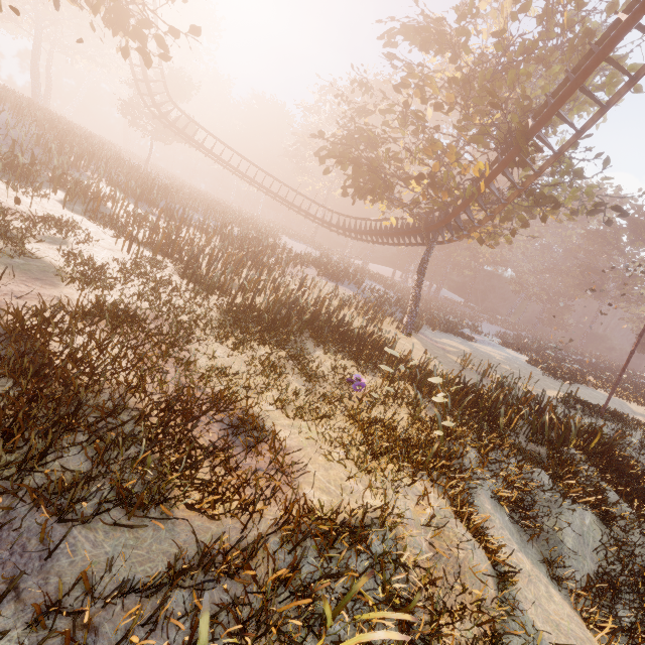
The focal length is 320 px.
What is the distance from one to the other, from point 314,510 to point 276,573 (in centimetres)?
133

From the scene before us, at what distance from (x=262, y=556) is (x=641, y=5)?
55.9ft

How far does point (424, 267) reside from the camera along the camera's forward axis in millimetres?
21062

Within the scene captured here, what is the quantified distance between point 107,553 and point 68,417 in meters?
1.95

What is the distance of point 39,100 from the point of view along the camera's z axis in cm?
3719

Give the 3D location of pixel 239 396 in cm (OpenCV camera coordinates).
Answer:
(-178, 158, 689)

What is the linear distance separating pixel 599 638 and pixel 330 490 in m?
5.73

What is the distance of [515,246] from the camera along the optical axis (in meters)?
66.0

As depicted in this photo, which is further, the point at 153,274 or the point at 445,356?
the point at 445,356

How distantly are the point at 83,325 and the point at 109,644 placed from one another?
531 cm

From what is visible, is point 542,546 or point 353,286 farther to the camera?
point 353,286

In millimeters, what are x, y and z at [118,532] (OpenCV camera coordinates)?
(-2100, 2162, 3318)

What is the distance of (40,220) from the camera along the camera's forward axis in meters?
9.95

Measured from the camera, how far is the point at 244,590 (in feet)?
11.1

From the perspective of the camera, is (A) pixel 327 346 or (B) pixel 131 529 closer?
(B) pixel 131 529

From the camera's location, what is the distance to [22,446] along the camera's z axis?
3.54m

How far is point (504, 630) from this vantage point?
4.65 metres

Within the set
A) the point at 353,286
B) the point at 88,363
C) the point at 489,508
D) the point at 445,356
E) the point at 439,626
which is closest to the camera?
the point at 439,626

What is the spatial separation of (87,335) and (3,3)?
196 feet

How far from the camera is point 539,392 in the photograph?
18922 millimetres

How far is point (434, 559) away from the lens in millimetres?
5016

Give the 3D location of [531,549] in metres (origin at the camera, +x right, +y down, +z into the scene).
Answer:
(4.51, 4.90, 6.96)

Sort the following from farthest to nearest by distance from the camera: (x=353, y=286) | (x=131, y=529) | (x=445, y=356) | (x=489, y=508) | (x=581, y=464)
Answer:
(x=353, y=286)
(x=445, y=356)
(x=581, y=464)
(x=489, y=508)
(x=131, y=529)
